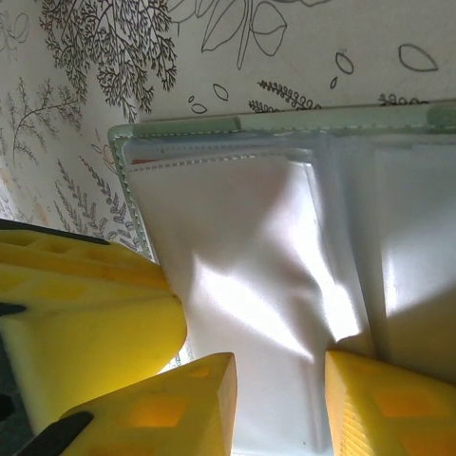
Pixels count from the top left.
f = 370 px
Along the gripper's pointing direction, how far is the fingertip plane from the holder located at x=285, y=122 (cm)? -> 1.1 centimetres
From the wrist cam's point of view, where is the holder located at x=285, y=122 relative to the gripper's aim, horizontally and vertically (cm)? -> 0.0 centimetres to the right, then 5.9 centimetres up
